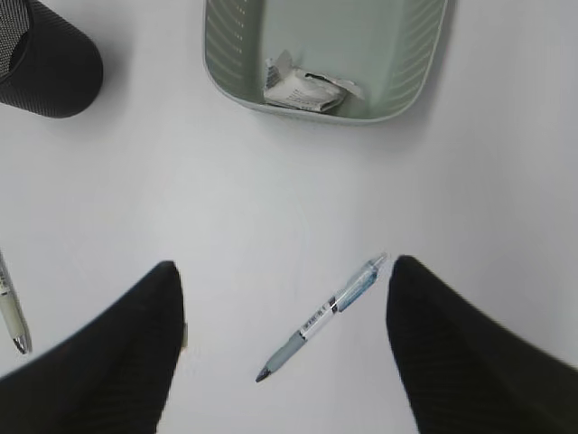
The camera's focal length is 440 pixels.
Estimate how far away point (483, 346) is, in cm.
7.7
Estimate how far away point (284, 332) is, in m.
0.375
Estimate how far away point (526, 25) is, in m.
0.357
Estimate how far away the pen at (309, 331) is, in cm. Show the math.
Physical span ≈ 15.2 cm
Edge pixels: (257, 382), (387, 256)
Apparent span = √((387 - 257)² + (382 - 256)²) = 181 px
Distance from the camera = focal length · physical span / apparent span = 440 · 15.2 / 181 = 37.0 cm
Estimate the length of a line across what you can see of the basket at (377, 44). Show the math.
Physical span ≈ 14.7 cm
Edge pixels: (205, 61), (431, 61)
Apparent span = 431 - 205 = 226 px
